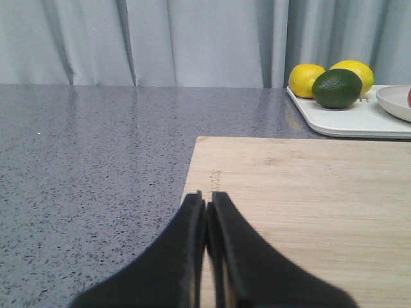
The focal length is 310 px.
I wonder if the tray at (359, 122) is further away from the camera than point (242, 145).
a: Yes b: No
a
Does point (148, 14) lie farther from the camera than point (74, 185)?
a: Yes b: No
a
camera to point (229, 249) distance pls
a: 8 cm b: 4 cm
a
Order point (370, 74) and point (376, 265) by distance to the camera: which is closest?
a: point (376, 265) b: point (370, 74)
a
